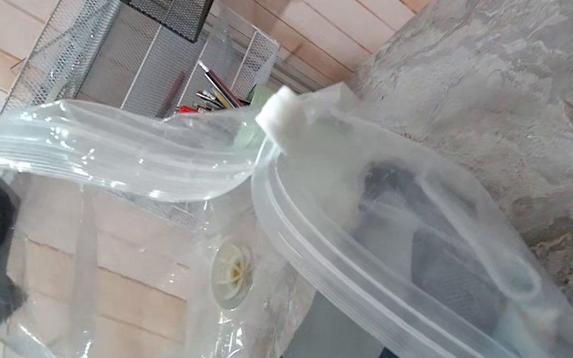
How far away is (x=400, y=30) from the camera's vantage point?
2.203 feet

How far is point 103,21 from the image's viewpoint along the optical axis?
2.386ft

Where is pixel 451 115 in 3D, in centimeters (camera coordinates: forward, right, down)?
(43.3, 16.7, -5.8)

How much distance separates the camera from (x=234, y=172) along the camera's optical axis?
0.546 feet

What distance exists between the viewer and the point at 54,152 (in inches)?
7.02

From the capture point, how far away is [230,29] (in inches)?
31.25

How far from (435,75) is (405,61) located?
0.356 ft

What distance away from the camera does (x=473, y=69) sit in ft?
1.417

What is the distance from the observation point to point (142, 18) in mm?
760

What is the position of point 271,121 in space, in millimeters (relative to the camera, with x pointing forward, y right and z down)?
(153, -5, -18)

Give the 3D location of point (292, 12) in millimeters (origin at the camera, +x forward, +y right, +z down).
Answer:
(766, 15, -254)

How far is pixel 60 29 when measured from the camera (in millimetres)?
727

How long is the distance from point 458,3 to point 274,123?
1.515 feet

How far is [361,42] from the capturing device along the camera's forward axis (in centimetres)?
76.2

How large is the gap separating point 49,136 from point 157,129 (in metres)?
0.041

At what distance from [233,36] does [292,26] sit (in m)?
0.104
